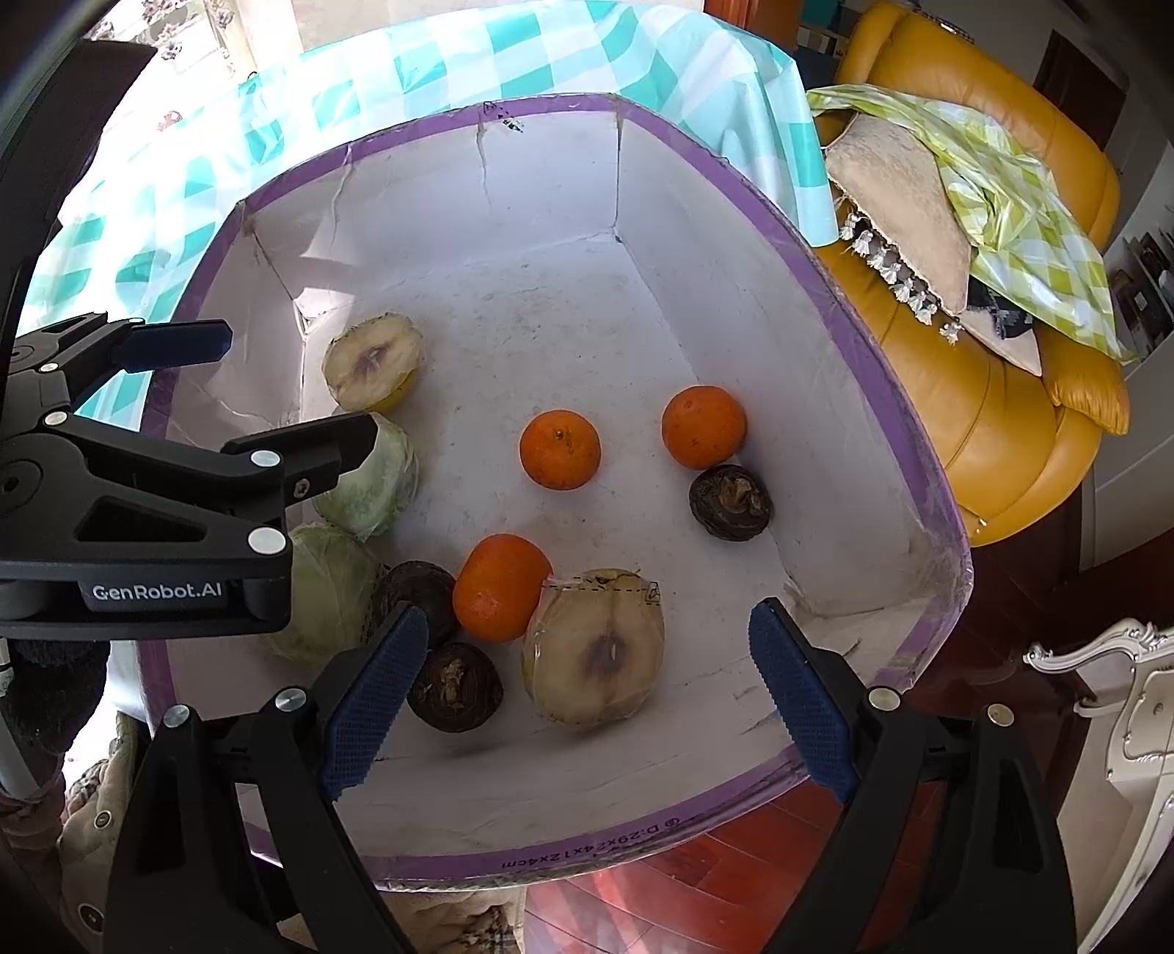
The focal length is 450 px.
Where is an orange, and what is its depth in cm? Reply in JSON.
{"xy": [499, 584], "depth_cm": 16.8}
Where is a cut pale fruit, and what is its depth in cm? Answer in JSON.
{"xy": [373, 362], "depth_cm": 21.8}
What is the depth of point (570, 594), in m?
0.15
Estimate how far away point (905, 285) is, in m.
0.54
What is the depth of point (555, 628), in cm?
15.0
